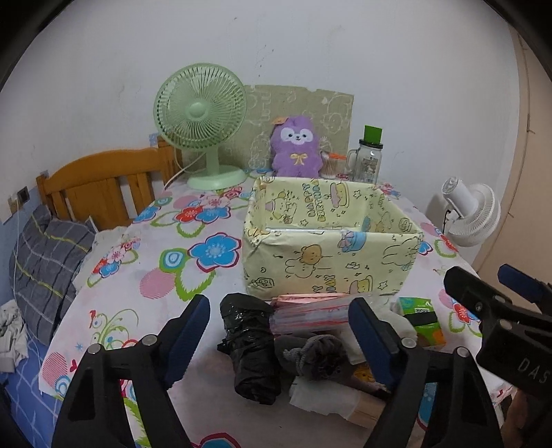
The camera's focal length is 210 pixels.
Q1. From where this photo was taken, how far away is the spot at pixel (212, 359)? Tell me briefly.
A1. The estimated depth of the spot at pixel (212, 359) from the camera is 179 millimeters.

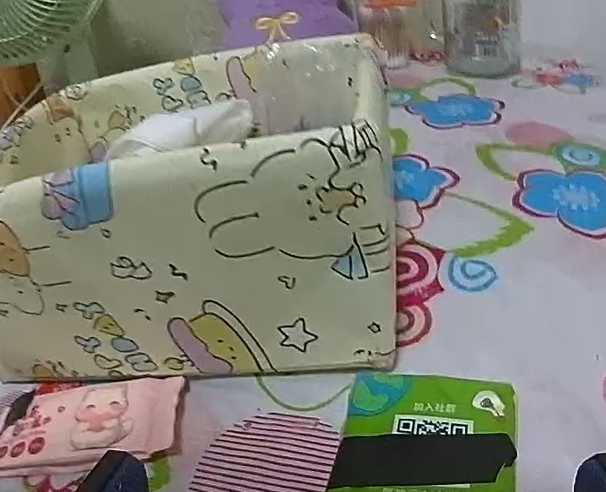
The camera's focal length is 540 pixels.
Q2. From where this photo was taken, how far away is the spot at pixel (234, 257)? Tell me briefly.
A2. The estimated depth of the spot at pixel (234, 257) from the camera is 172 millimeters.

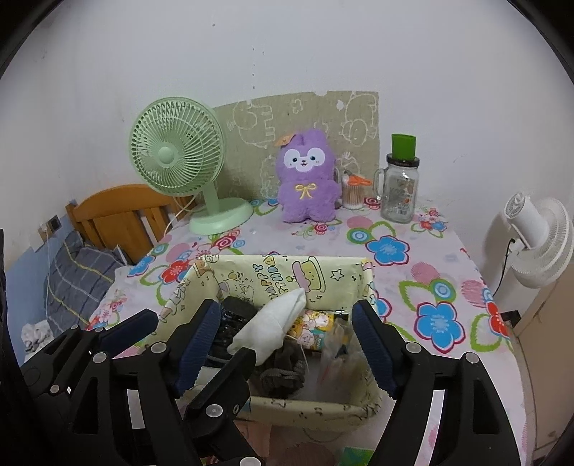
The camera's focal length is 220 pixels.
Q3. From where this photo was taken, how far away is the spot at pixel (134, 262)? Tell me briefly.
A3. The estimated depth of the spot at pixel (134, 262) from the camera is 884 millimeters.

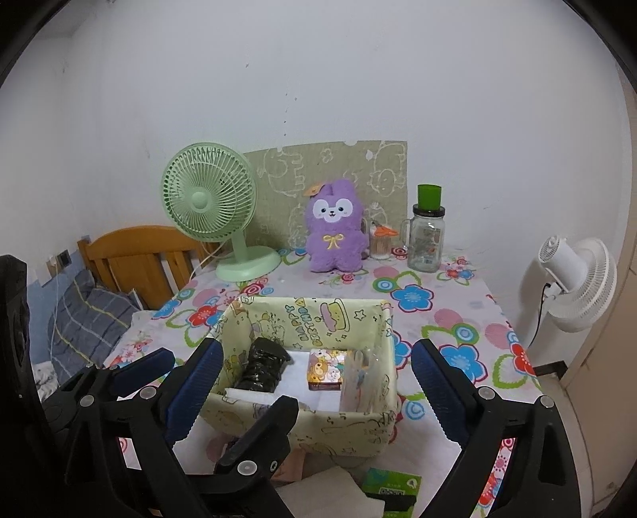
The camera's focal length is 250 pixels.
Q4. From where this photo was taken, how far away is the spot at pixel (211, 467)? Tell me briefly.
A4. The estimated depth of the spot at pixel (211, 467) from the camera is 188 millimeters.

